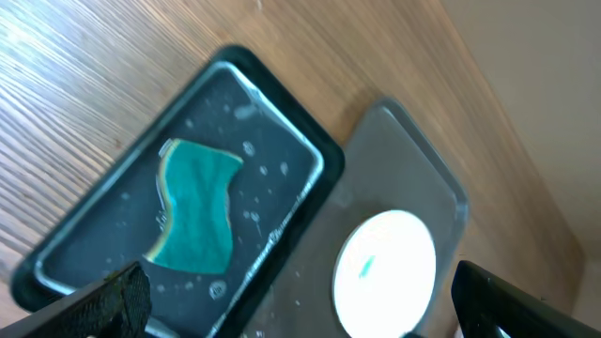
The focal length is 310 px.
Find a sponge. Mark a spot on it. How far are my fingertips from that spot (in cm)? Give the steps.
Where the fingertips would meet: pixel (298, 277), depth ≈ 9.5 cm
Sponge: pixel (192, 248), depth ≈ 29.8 cm
Ahead = object depth - fingertip depth = 29.8 - 9.5 = 20.3 cm
Right of the fingertips ≈ -10.5 cm
Down from the fingertips ≈ 4.3 cm
Total distance = √(ahead² + right² + down²) = √(20.3² + (-10.5)² + 4.3²) = 23.3 cm
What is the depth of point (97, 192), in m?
0.259
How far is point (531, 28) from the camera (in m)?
0.470
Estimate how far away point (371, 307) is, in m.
0.428
